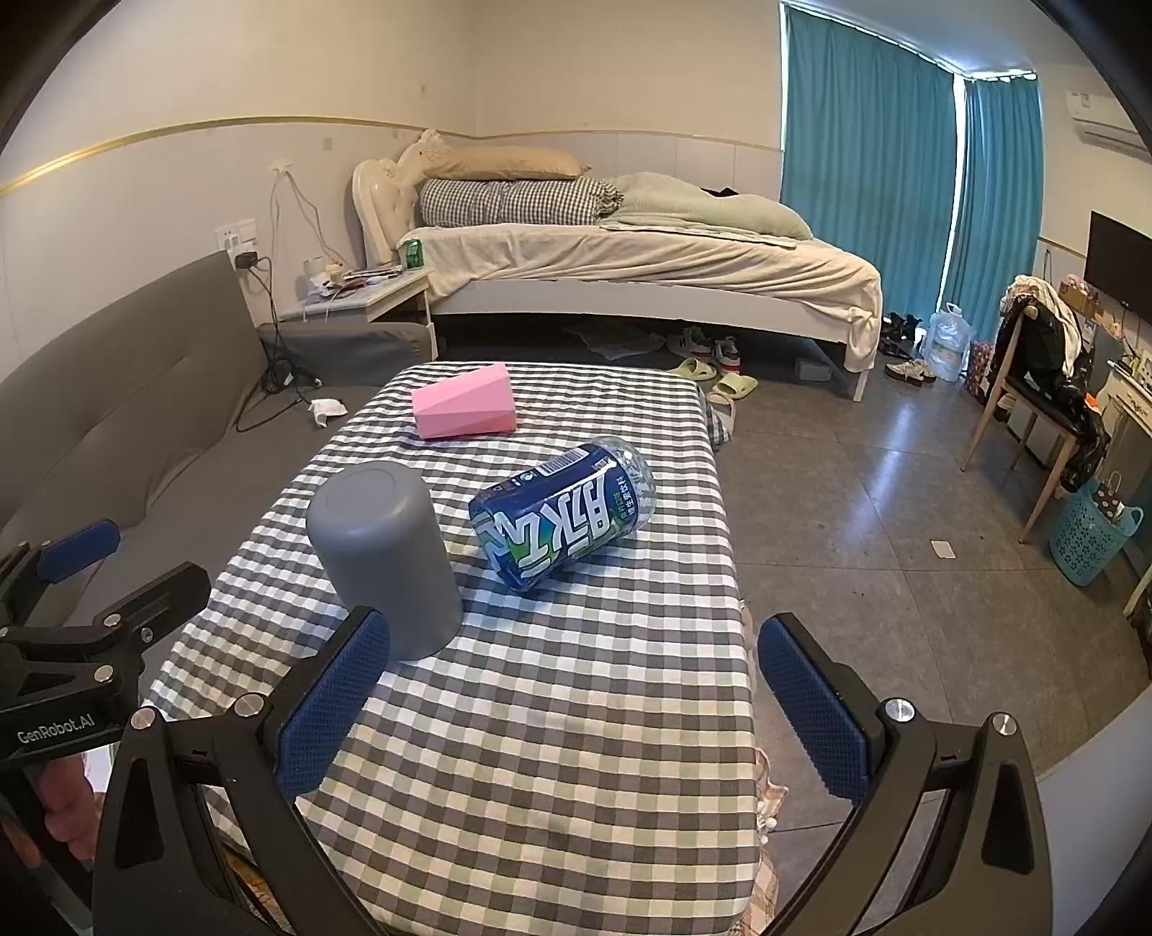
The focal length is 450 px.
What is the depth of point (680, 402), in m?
0.489
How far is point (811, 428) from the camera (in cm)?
145.5
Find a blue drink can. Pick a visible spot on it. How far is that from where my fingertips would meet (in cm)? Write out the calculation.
Where the fingertips would meet: at (578, 606), depth ≈ 12.9 cm
Blue drink can: at (569, 505), depth ≈ 26.0 cm
Forward = object depth - fingertip depth = 26.0 - 12.9 = 13.1 cm
Right of the fingertips ≈ -0.4 cm
Down from the fingertips ≈ -2.4 cm
Total distance = √(forward² + right² + down²) = √(13.1² + (-0.4)² + (-2.4)²) = 13.3 cm
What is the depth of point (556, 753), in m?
0.195
